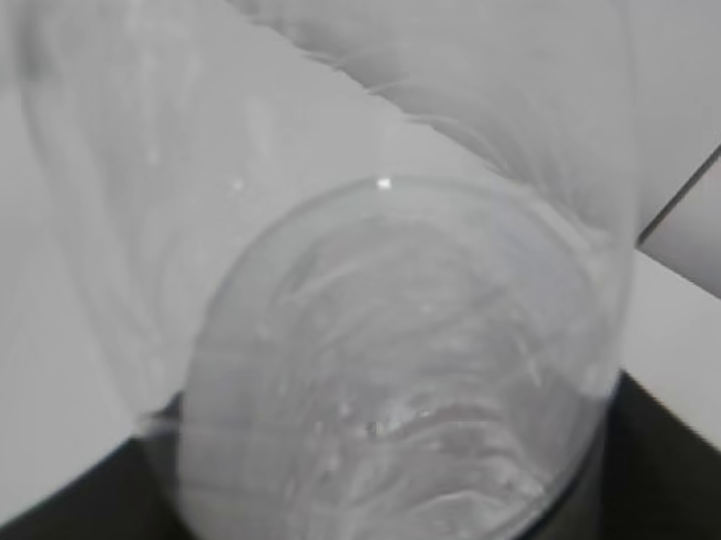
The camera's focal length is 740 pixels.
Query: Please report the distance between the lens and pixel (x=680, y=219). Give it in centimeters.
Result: Around 36.5 centimeters
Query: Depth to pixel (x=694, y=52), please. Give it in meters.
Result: Around 0.297 meters
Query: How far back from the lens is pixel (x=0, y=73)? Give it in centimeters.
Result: Around 35.6 centimeters
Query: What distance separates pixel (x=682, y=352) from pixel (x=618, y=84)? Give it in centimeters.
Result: Around 12.7 centimeters
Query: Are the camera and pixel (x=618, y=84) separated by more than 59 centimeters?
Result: No
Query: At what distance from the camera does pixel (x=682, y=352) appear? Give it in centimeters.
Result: Around 34.0 centimeters
